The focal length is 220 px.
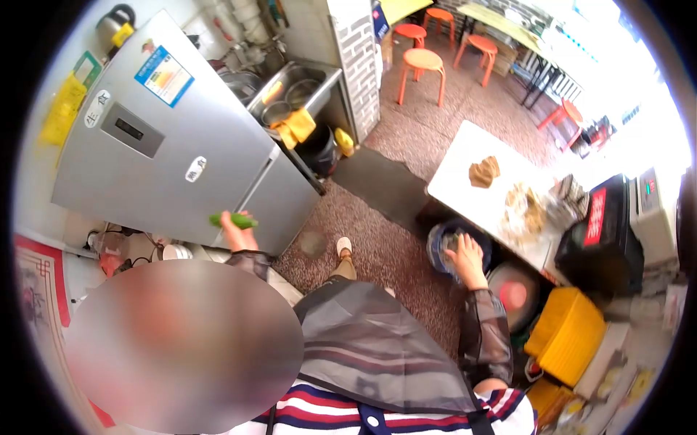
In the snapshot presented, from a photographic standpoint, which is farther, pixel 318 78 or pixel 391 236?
pixel 391 236

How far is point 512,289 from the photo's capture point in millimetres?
910

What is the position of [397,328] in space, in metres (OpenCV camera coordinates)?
(0.071, 0.178, 0.342)

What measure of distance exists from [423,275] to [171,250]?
1.369m

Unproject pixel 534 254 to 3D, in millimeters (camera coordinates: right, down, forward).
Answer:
(856, 150, 801)

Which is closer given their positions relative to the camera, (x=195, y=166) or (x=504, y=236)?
(x=195, y=166)

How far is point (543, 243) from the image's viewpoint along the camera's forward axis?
0.799 meters

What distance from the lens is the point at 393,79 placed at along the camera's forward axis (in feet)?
5.639

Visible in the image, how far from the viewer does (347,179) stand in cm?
162.4

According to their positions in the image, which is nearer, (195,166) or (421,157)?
(195,166)

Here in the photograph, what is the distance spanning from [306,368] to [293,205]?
1.427 m

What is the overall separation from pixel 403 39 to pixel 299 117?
6.428 ft

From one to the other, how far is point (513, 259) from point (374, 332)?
45.22 inches

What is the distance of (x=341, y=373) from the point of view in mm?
206

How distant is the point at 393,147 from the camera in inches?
61.12

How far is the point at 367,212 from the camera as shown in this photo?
1.487 m

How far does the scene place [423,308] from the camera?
1293 millimetres

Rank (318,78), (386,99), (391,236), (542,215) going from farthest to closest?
(386,99), (391,236), (318,78), (542,215)

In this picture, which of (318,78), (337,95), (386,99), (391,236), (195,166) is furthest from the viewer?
(386,99)

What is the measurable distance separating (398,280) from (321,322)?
1.119 m

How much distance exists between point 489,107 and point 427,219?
128.7 cm

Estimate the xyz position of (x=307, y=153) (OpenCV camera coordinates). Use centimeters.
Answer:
(-33.5, -48.5, 149.0)

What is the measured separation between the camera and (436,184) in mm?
930
